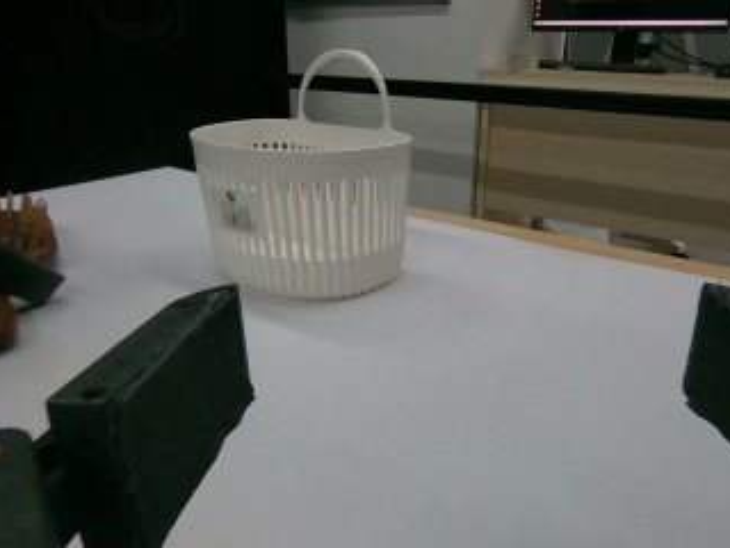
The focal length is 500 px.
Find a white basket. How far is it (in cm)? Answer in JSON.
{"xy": [299, 206], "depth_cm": 30.1}
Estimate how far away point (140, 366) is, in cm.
6.6
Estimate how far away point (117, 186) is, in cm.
59.3
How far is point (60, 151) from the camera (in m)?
1.291
